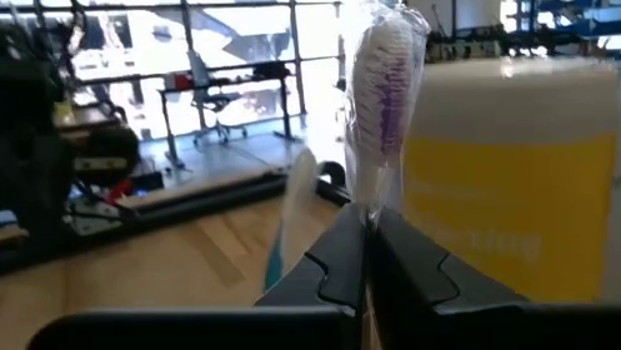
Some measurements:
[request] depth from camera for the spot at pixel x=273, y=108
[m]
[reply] Its depth is about 4.686 m.
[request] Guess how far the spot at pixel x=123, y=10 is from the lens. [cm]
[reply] 406.8 cm from the camera.
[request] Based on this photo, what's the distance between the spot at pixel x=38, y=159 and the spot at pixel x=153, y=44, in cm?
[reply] About 435.6 cm.
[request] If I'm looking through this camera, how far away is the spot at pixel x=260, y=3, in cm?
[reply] Roughly 457.6 cm from the viewpoint.
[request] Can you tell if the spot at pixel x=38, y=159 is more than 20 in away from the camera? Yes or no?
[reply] no
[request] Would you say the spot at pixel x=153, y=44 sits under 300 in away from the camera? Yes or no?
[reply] yes
